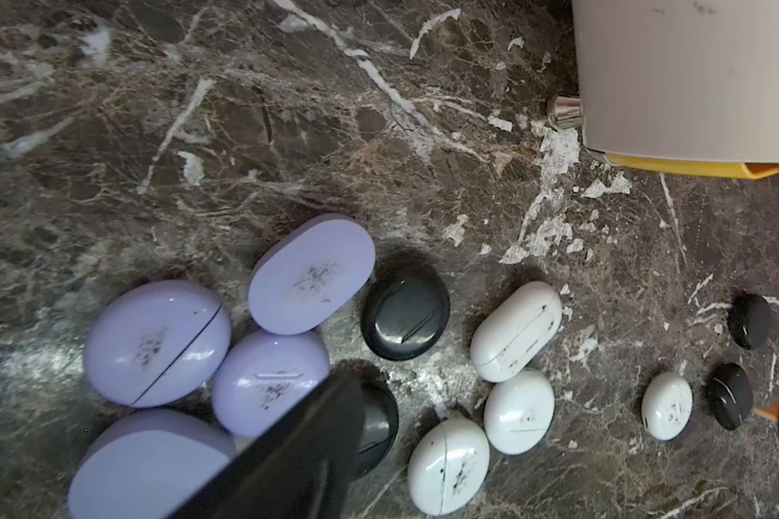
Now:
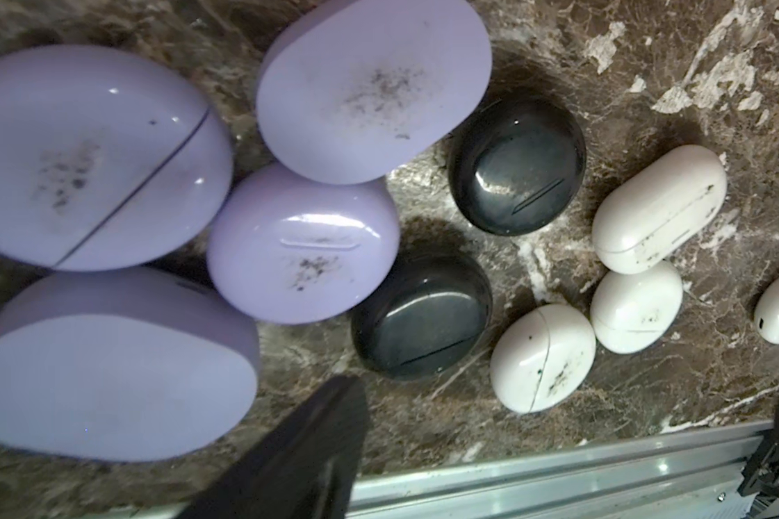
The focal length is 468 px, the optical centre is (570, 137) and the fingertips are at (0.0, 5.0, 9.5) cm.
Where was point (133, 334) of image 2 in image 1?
[168, 444]
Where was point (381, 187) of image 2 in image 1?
[317, 336]
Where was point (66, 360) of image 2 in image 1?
[130, 464]
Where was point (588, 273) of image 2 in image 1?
[479, 391]
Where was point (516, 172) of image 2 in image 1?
[400, 315]
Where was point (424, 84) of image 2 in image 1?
[336, 270]
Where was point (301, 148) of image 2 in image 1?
[269, 314]
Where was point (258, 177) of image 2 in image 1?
[244, 340]
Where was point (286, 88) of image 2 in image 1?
[262, 284]
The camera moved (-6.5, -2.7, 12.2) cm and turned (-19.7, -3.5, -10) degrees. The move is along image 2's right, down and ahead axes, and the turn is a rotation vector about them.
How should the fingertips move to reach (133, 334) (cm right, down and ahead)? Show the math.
Match in image 1: (168, 444)
Lens distortion: small, but non-square pixels can throw off triangulation
Estimated depth ~ 11.3 cm
Right of the camera ~ -10.6 cm
Down from the camera ~ 4.5 cm
Offset = (right, down, depth) - fingertips = (-10.6, 4.5, 11.3) - (0.0, 5.0, 9.5) = (-10.6, -0.5, 1.8) cm
Between the fingers? no
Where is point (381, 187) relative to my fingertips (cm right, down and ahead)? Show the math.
Match in image 1: (317, 336)
Lens distortion: small, but non-square pixels can throw off triangulation
Estimated depth ~ 14.1 cm
Right of the camera = (x - centre x) * depth / focal length = (381 - 570) * 14.1 / 468 = -5.7 cm
Down from the camera = (y - centre y) * depth / focal length = (187 - 137) * 14.1 / 468 = 1.5 cm
Offset = (right, down, depth) - fingertips = (-5.7, 1.5, 14.1) - (0.0, 5.0, 9.5) = (-5.7, -3.5, 4.6) cm
Between the fingers? no
